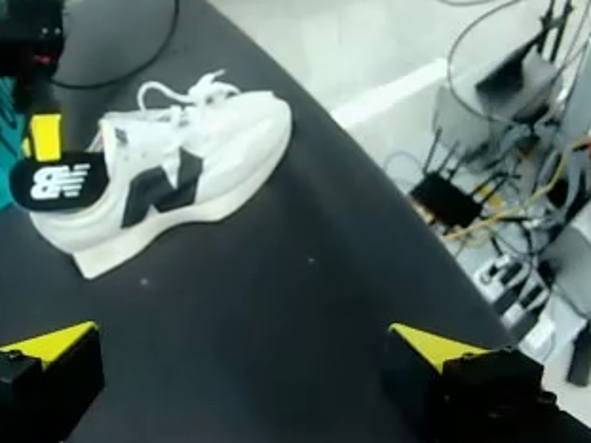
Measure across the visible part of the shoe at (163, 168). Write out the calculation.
Physical span ≈ 25.7 cm
Endpoints: (65, 251), (256, 91)
Apparent span = sqrt((256 - 65)^2 + (251 - 91)^2) = 249 px
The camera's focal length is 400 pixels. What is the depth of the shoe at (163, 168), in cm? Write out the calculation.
Distance from the camera = focal length * physical span / apparent span = 400 * 25.7 / 249 = 41.3 cm
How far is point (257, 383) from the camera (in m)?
0.303
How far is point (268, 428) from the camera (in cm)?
27.7
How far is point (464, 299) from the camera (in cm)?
30.2
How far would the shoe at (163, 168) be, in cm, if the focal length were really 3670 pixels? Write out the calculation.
Distance from the camera = focal length * physical span / apparent span = 3670 * 25.7 / 249 = 378.8 cm
